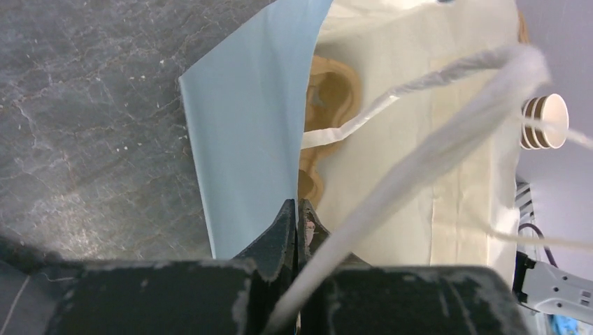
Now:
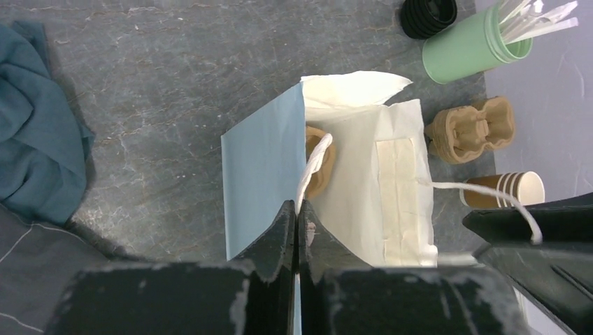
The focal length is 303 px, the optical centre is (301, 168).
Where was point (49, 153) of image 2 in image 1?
out of view
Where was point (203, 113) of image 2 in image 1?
[137, 59]
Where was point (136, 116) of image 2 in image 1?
[37, 71]
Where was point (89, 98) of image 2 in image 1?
out of view
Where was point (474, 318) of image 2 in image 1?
on the gripper
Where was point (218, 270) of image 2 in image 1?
on the gripper
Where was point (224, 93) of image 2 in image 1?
[164, 30]
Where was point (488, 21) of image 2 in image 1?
out of view
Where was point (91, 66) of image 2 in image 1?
out of view
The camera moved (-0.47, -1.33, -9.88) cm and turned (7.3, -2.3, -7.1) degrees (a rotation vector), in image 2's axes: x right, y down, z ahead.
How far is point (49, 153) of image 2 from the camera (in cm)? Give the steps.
Match in image 1: out of view, so can't triangulate
Estimated depth: about 31.7 cm
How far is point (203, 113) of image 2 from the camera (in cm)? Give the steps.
Match in image 1: (137, 59)
Lens distortion: small
Without the rotation = (137, 59) rotated by (-7.3, 2.3, 7.1) degrees = (170, 85)
Shift in x = 170 - 203 = -33 px
Pixels from centre = 170 - 301 = -131 px
Depth = (focal length * move right - pixels from centre * move ahead) / shift = (303 * (-0.47) - (-131) * (-9.88)) / (-33) = (-142.41 - 1294.28) / (-33) = -1436.69 / (-33) = 43.5 cm
